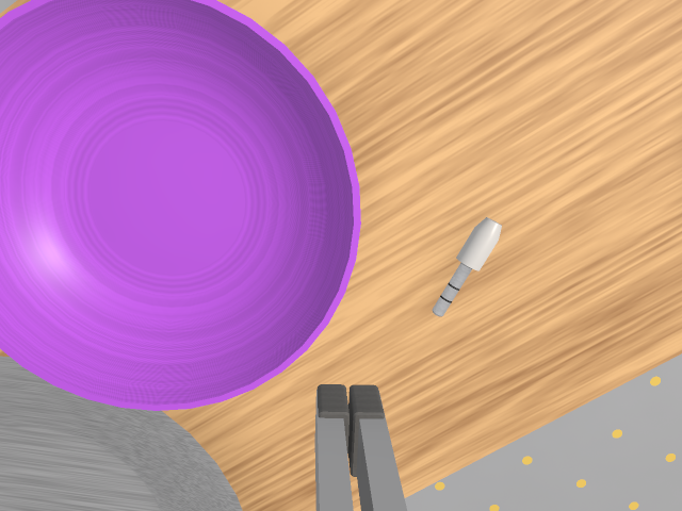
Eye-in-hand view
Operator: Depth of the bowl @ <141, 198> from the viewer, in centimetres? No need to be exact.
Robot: 26 cm
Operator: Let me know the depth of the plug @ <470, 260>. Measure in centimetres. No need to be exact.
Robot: 27 cm
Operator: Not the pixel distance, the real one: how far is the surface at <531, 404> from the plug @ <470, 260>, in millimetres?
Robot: 98 mm
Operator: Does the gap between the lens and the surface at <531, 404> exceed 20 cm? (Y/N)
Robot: Y
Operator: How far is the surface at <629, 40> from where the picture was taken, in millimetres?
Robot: 260 mm
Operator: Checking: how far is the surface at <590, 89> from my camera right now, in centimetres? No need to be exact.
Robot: 26 cm
